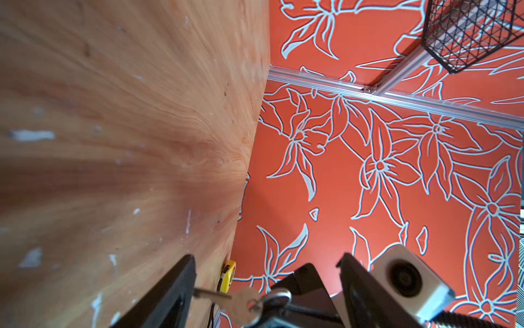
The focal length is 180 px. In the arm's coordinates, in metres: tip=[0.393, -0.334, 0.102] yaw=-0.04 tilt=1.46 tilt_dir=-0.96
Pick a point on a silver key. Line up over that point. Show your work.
Silver key: at (241, 305)
Where the gripper would land: (103, 230)
Gap right in the picture ≈ -0.023 m, after correcting for the viewing angle (in raw pixels, the point is right of the landing spot)
Gap up in the picture ≈ -0.008 m
Picture right, in the arm's axes = (cos(yaw), sin(yaw)) = (cos(-0.04), sin(-0.04)) = (0.999, -0.040)
Picture up, in the arm's axes = (-sin(yaw), cos(yaw)) = (0.040, 0.999)
Move = gap right × picture right + gap up × picture up = -0.023 × (0.999, -0.040) + (-0.008) × (0.040, 0.999) = (-0.023, -0.007) m
New position = tip + move = (0.393, -0.334) + (-0.023, -0.007) = (0.370, -0.341) m
Distance to move = √((-0.023)² + (-0.007)²) = 0.024 m
Lined up before the move (within 0.02 m)? 0.024 ≥ 0.02, so no
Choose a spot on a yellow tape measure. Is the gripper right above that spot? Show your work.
Yellow tape measure: at (228, 275)
Where the gripper would land: (103, 230)
Gap right in the picture ≈ -0.159 m, after correcting for the viewing angle (in raw pixels, the point is right of the landing spot)
Gap up in the picture ≈ -0.396 m
Picture right, in the arm's axes = (cos(yaw), sin(yaw)) = (cos(-0.04), sin(-0.04)) = (0.999, -0.040)
Picture up, in the arm's axes = (-sin(yaw), cos(yaw)) = (0.040, 0.999)
Move = gap right × picture right + gap up × picture up = -0.159 × (0.999, -0.040) + (-0.396) × (0.040, 0.999) = (-0.175, -0.389) m
New position = tip + move = (0.393, -0.334) + (-0.175, -0.389) = (0.218, -0.723) m
Distance to move = √((-0.175)² + (-0.389)²) = 0.427 m
Lined up (within 0.02 m)? 0.427 ≥ 0.02, so no
